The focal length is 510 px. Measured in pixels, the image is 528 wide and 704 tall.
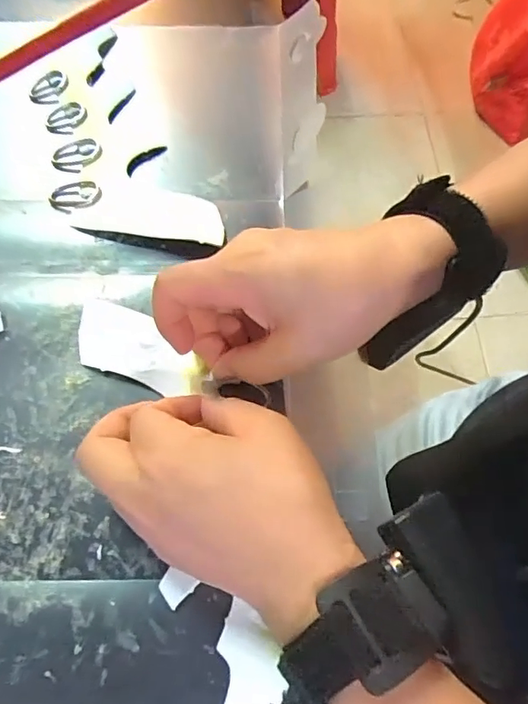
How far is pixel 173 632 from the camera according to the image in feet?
0.74

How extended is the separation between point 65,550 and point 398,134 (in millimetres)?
1365

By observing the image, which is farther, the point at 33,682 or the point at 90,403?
the point at 90,403

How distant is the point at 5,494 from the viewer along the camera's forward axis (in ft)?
0.83

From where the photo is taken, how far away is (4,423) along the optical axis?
0.27 metres

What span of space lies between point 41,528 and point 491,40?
1502mm

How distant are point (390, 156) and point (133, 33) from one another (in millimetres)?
1102

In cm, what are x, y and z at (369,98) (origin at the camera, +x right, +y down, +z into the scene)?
(34.3, -82.6, 166.6)

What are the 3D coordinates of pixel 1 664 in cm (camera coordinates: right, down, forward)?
(-11.2, 13.4, 22.0)

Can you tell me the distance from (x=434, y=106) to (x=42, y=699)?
196.9 centimetres

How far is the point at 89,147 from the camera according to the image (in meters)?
0.34

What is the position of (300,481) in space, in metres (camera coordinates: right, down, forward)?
(0.014, 0.050, 0.196)

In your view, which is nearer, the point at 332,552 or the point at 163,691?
the point at 332,552

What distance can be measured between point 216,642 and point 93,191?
0.26m

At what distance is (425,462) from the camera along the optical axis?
339 millimetres

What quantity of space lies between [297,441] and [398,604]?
7.0 cm

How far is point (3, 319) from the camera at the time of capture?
286 mm

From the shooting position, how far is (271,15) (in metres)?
1.54

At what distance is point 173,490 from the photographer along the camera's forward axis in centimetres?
19.1

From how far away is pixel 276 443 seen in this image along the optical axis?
21.0 centimetres

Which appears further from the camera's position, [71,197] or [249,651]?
[71,197]

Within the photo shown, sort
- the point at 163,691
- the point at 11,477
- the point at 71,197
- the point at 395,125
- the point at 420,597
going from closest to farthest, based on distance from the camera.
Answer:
1. the point at 420,597
2. the point at 163,691
3. the point at 11,477
4. the point at 71,197
5. the point at 395,125

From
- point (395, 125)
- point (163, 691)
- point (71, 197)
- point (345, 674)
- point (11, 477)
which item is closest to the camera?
point (345, 674)
